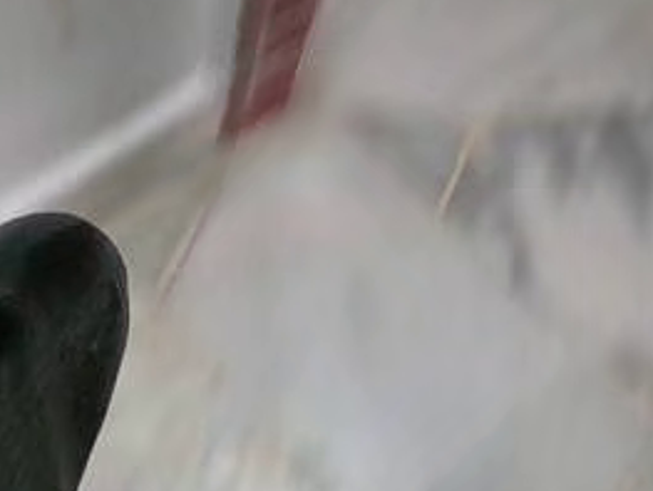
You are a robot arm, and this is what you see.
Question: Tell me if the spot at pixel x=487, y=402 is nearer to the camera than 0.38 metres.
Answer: no

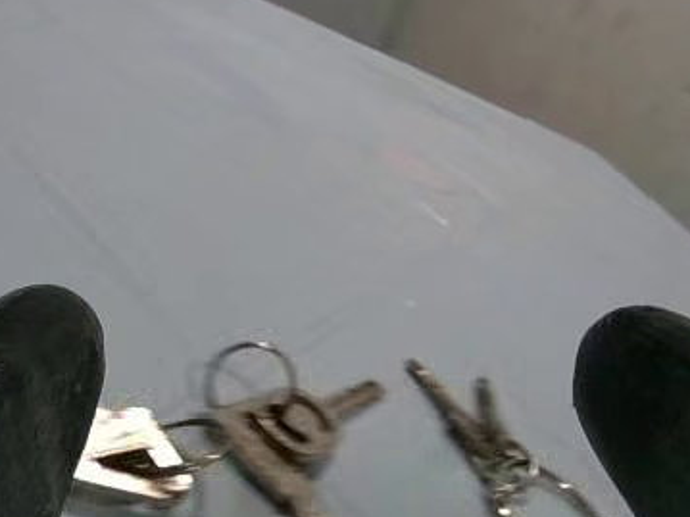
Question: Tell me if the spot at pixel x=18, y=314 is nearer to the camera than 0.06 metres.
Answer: no

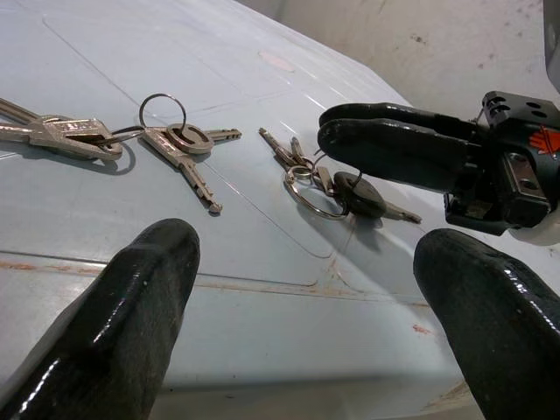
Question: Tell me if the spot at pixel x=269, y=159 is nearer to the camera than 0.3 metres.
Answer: yes

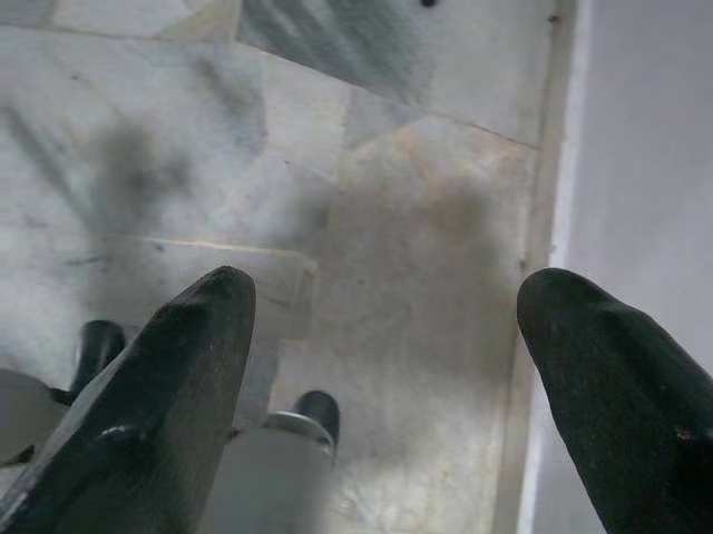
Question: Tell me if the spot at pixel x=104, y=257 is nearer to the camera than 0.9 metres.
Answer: yes

